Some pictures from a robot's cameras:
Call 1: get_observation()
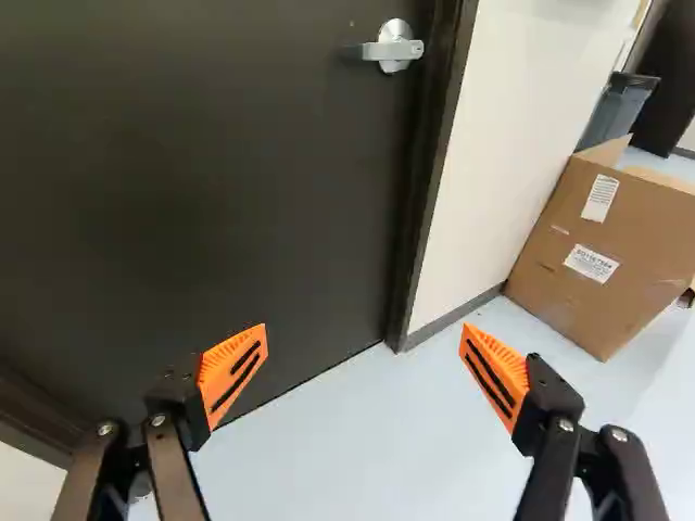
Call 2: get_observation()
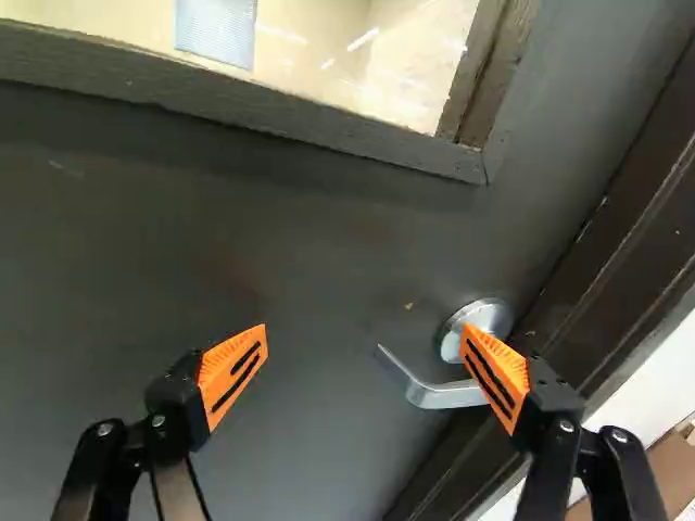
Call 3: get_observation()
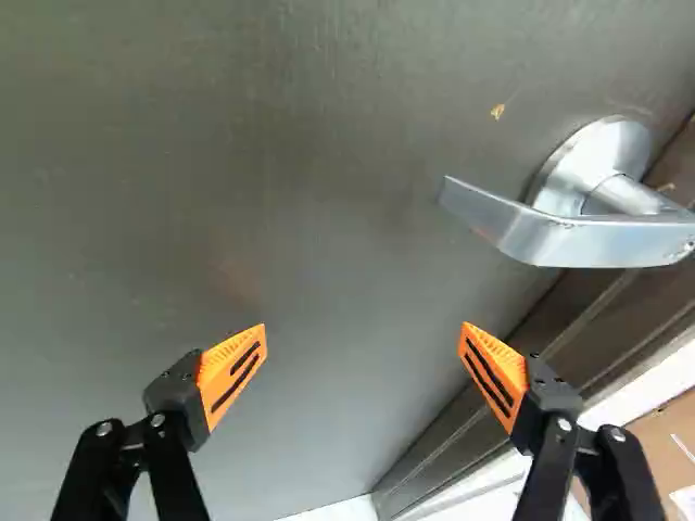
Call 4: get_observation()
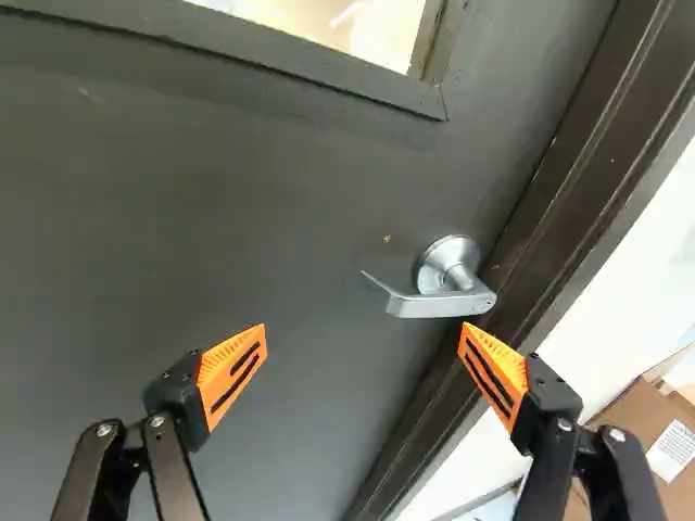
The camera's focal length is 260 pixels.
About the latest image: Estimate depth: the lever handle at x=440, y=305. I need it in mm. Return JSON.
{"estimate_mm": 241}
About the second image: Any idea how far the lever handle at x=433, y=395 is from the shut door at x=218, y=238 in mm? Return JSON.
{"estimate_mm": 184}
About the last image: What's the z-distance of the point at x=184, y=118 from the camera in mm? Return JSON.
{"estimate_mm": 162}
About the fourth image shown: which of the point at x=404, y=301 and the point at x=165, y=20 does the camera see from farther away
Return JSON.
{"estimate": "point at x=404, y=301"}
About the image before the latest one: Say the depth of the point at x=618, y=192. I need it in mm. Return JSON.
{"estimate_mm": 148}
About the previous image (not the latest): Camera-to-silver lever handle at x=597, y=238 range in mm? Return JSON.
{"estimate_mm": 107}
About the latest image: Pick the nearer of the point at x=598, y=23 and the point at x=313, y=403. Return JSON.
{"estimate": "point at x=598, y=23"}
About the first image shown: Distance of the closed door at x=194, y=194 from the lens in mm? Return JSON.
{"estimate_mm": 453}
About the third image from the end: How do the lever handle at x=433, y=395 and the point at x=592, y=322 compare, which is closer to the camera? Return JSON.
{"estimate": "lever handle at x=433, y=395"}
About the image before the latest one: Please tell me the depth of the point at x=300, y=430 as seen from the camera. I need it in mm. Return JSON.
{"estimate_mm": 328}
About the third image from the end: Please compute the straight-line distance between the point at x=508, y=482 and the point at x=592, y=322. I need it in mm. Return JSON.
{"estimate_mm": 227}
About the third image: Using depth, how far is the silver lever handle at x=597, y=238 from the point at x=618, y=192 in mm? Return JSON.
{"estimate_mm": 74}
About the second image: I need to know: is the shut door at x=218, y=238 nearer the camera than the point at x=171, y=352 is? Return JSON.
{"estimate": true}
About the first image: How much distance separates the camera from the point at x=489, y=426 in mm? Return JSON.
{"estimate_mm": 852}
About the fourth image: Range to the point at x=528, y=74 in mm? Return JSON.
{"estimate_mm": 221}
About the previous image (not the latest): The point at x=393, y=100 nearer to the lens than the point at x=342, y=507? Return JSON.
{"estimate": true}
